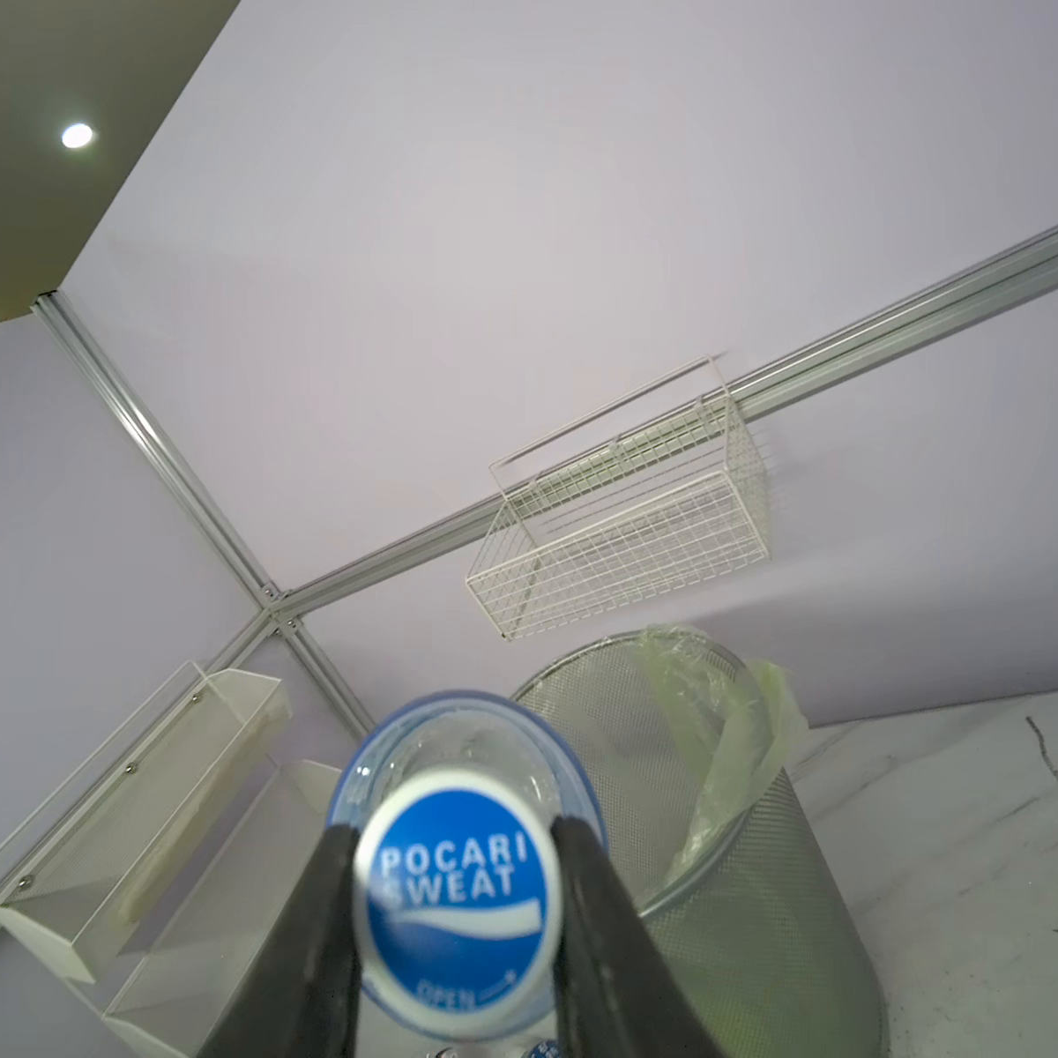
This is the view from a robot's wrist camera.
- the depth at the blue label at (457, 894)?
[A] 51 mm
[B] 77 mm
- B
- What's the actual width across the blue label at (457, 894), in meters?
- 0.023 m
